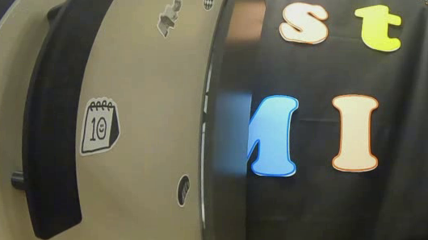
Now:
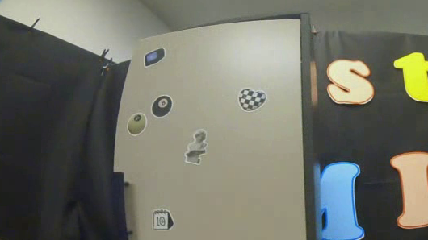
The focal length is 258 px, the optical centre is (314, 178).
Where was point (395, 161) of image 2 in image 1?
[337, 101]
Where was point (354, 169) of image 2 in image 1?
[293, 104]
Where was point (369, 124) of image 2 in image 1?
[316, 63]
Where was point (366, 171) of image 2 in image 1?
[305, 107]
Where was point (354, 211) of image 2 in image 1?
[287, 145]
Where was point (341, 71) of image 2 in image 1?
[298, 12]
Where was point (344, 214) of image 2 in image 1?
[277, 147]
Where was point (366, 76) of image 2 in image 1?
[323, 19]
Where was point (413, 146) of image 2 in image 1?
[360, 89]
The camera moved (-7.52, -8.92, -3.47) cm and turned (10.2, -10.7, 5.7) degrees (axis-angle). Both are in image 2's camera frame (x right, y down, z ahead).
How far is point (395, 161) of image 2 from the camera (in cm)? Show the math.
In image 1: (337, 101)
Lens distortion: too large to triangulate
Depth ≈ 90.4 cm
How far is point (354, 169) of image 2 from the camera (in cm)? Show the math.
In image 1: (293, 104)
Lens distortion: too large to triangulate
Depth ≈ 88.6 cm
